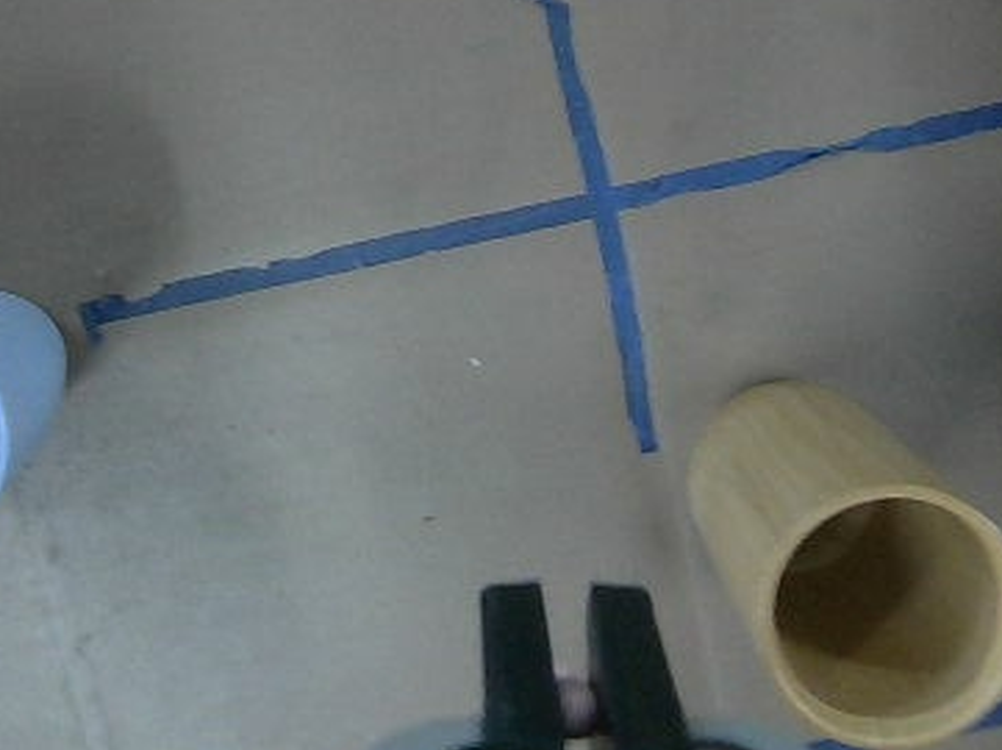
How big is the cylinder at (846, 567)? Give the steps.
Actual size ~ 13.6 cm
Endpoints: (711, 432), (987, 709)
Size in pixels = sqrt((987 - 711)**2 + (709 - 432)**2) = 391 px
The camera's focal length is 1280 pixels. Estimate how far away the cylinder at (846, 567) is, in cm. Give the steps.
Distance = focal length * actual size / size in pixels = 1280 * 13.6 / 391 = 44.5 cm
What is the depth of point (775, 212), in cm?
49.5
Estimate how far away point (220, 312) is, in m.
0.501
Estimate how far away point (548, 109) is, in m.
0.491
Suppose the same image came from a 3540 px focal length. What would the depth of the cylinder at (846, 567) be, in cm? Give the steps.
Distance = focal length * actual size / size in pixels = 3540 * 13.6 / 391 = 123.1 cm
